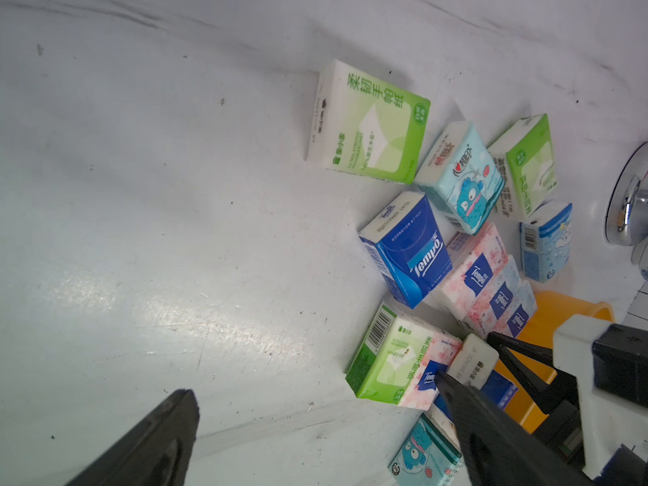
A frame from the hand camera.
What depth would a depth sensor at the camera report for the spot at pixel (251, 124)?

It's roughly 6.0 inches from the lens.

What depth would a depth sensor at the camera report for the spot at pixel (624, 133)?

It's roughly 14.9 inches from the lens.

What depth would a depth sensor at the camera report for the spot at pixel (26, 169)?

It's roughly 4.5 inches from the lens.

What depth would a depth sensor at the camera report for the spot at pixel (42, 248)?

It's roughly 4.9 inches from the lens.

